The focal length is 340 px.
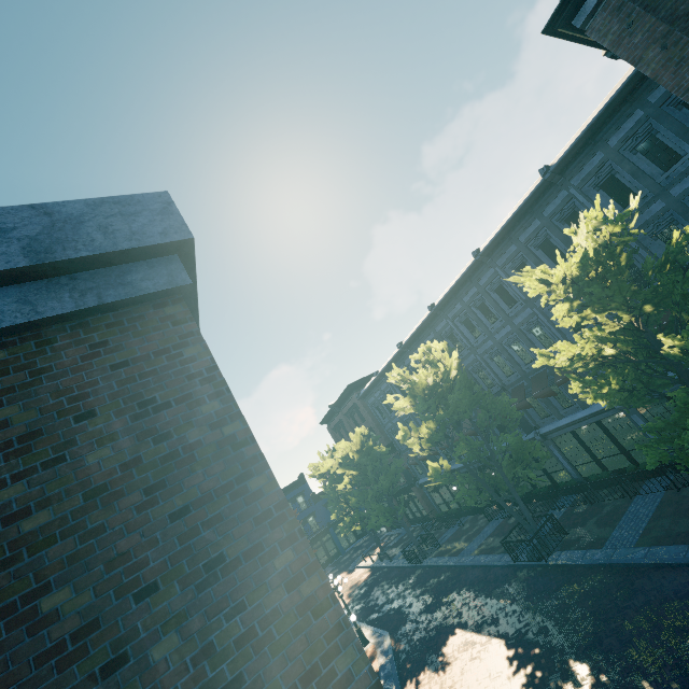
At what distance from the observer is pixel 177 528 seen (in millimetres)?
2127

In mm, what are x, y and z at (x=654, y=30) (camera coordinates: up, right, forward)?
(8170, 8058, 8969)

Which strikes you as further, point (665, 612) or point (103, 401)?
point (665, 612)

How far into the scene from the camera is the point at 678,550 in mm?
11023

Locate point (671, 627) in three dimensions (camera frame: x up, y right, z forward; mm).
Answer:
(-7421, 8580, 9047)

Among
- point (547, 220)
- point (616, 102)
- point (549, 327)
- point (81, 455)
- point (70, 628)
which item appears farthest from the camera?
point (549, 327)

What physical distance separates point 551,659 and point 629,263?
11.9m

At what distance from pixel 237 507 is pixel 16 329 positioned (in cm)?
197

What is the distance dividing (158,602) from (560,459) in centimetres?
2319

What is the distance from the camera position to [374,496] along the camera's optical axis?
2484 cm

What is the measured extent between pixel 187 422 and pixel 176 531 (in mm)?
690

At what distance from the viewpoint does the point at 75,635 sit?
69.5 inches

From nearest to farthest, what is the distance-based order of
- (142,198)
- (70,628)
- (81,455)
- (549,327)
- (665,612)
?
(70,628) → (81,455) → (142,198) → (665,612) → (549,327)

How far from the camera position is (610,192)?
561 inches

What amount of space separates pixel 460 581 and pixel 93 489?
21674mm

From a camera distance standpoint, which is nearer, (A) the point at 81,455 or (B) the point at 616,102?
(A) the point at 81,455

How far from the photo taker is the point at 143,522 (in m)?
2.09

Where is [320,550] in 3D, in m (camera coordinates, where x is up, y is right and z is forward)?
(-26.31, -3.09, 43.97)

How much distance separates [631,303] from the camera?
9.31 meters

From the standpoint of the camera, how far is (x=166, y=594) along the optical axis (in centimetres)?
195

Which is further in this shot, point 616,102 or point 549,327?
point 549,327

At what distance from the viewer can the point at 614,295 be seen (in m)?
9.27

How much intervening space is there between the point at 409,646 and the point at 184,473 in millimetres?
19171
